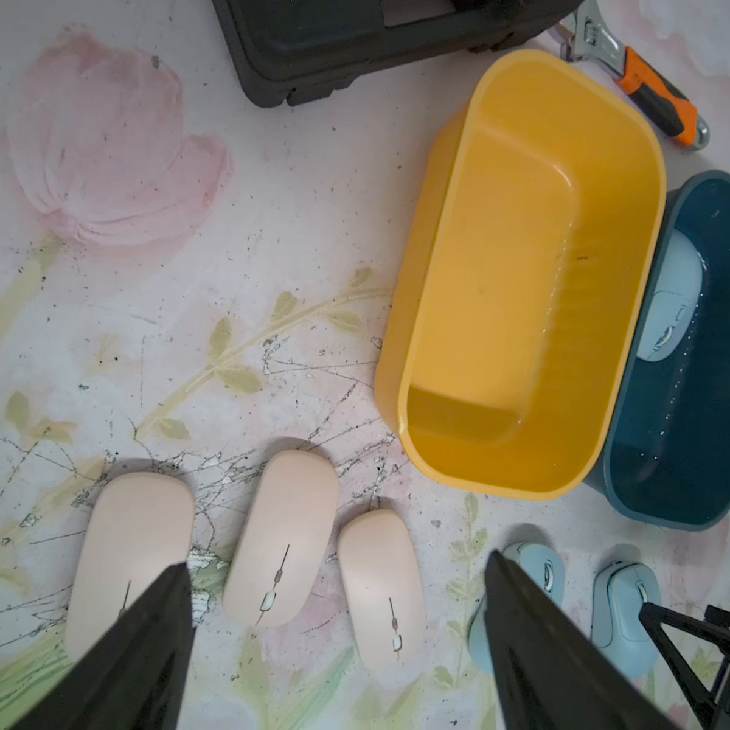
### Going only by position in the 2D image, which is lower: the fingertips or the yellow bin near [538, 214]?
In the 2D image, the fingertips appear lower than the yellow bin near [538, 214].

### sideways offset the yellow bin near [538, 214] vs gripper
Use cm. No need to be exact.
Approximately 15 centimetres right.

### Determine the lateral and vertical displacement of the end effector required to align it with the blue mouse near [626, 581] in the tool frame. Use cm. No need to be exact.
Move the gripper 26 centimetres right and 25 centimetres down.

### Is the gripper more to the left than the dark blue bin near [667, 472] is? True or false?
true

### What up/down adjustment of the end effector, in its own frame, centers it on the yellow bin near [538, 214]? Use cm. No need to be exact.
Shift 4 centimetres up.

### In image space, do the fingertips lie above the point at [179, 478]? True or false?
False.

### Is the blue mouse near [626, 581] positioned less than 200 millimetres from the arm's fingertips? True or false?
false

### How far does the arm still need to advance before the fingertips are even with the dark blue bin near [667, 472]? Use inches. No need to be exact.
That'd be 9 inches.

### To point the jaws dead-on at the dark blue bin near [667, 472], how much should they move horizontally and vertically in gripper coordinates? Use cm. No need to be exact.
Go 30 centimetres right and 17 centimetres down.

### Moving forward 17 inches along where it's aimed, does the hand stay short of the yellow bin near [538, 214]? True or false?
false

